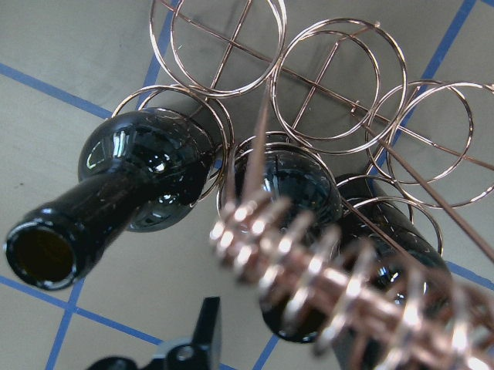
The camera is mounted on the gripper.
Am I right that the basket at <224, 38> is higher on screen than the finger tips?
yes
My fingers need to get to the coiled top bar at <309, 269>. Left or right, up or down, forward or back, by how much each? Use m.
right 0.006; up 0.038; back 0.049
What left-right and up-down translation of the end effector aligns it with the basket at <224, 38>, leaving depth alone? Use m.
left 0.035; up 0.178
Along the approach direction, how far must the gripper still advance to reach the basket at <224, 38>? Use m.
0.185
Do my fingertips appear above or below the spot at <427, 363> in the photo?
above
